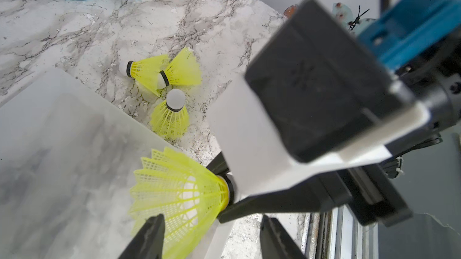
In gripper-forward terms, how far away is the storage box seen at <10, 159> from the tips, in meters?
0.136 meters
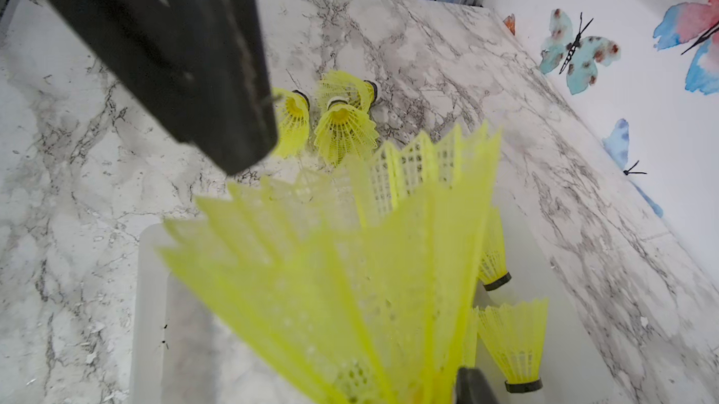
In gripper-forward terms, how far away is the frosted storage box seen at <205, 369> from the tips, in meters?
0.090 meters
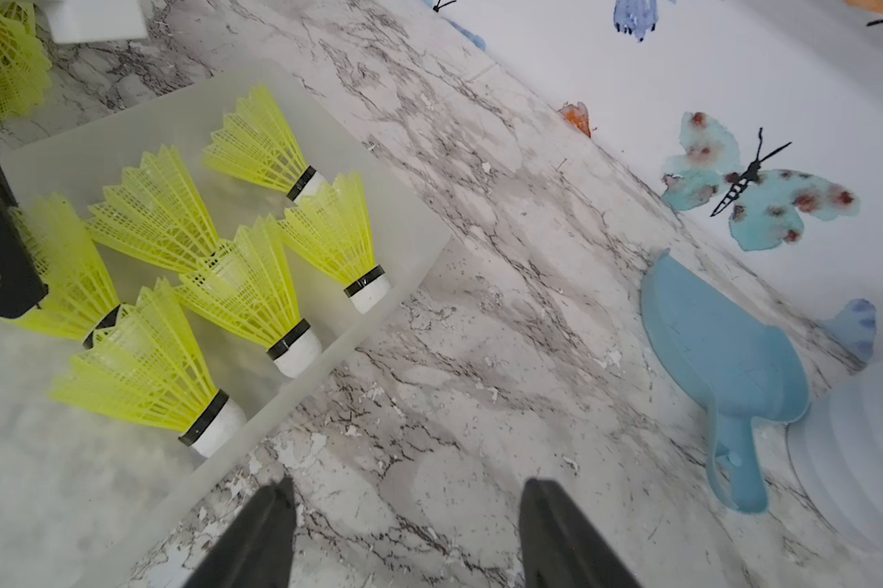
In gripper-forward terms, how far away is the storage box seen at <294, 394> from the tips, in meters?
0.120 meters
